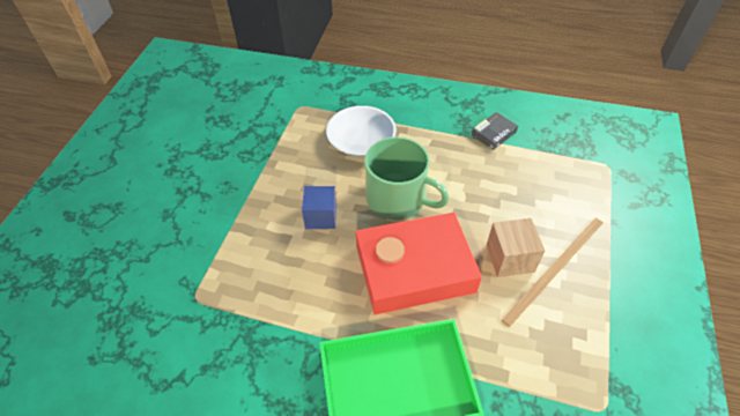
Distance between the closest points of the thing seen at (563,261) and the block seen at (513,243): 0.4 in
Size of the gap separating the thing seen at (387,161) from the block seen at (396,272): 0.6 in
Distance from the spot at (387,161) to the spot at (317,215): 5.3 in
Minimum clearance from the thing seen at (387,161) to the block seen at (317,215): 1.6 in
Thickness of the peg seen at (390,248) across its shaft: 1.4 in
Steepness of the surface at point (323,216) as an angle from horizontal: 89 degrees
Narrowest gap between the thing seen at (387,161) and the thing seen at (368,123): 1.0 in
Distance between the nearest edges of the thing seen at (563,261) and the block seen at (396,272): 1.7 in
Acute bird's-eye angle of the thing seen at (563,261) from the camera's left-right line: 45 degrees
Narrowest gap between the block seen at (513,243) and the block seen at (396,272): 1.3 in
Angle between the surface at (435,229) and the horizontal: 0 degrees
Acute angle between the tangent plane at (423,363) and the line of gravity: 90 degrees
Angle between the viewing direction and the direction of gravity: 38 degrees
